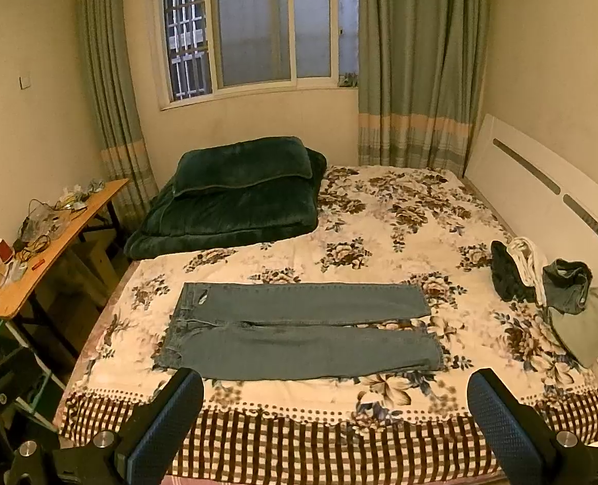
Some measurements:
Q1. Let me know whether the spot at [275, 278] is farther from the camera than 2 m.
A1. No.

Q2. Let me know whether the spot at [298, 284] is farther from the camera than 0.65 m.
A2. Yes.

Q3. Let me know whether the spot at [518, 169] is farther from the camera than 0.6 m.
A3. Yes.

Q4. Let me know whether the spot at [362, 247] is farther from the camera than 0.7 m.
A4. Yes.

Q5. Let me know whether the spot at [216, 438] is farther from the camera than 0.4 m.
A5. Yes.

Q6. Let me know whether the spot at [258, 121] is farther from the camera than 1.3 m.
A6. Yes.

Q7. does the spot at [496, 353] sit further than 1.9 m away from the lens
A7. No.

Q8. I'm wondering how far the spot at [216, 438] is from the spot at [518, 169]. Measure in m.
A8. I get 1.83 m.

